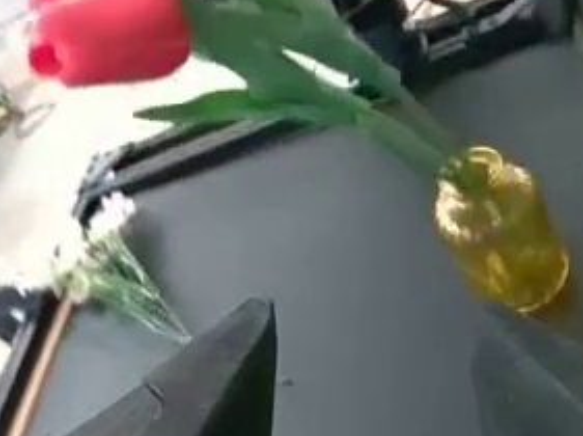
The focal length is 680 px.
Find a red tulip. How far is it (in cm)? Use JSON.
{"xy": [110, 32], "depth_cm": 18.0}
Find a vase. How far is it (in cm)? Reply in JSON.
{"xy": [492, 219], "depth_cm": 35.6}
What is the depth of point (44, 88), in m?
4.014
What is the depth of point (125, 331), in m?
0.579
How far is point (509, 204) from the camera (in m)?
0.354
